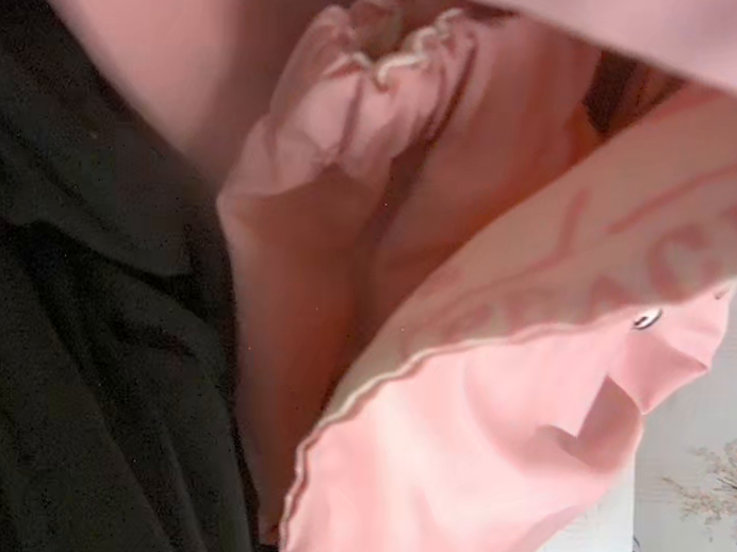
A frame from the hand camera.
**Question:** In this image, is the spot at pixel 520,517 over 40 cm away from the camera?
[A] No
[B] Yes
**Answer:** A

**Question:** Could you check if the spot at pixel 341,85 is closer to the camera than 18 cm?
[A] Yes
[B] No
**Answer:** A

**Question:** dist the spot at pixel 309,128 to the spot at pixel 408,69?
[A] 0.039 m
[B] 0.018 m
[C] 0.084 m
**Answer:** B

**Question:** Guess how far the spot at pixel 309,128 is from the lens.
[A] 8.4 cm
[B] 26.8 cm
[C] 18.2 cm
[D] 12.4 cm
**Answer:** D

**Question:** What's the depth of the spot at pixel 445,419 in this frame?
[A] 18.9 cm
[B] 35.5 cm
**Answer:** A

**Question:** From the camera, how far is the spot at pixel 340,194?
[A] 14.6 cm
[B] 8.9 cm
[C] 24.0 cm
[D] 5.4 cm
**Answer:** A

